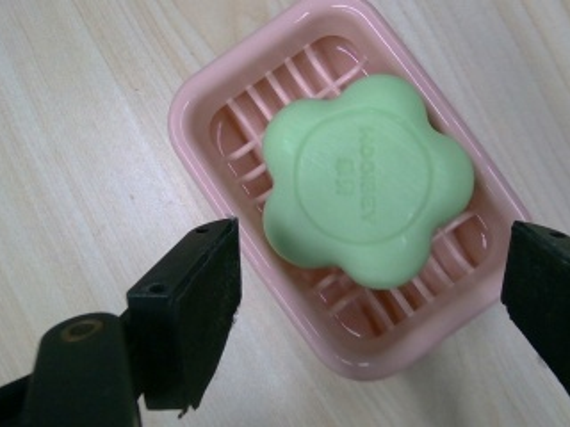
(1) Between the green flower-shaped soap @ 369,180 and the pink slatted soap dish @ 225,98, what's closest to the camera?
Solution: green flower-shaped soap
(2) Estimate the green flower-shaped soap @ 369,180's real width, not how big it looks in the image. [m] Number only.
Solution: 0.059
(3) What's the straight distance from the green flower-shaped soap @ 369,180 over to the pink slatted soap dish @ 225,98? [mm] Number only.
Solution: 65
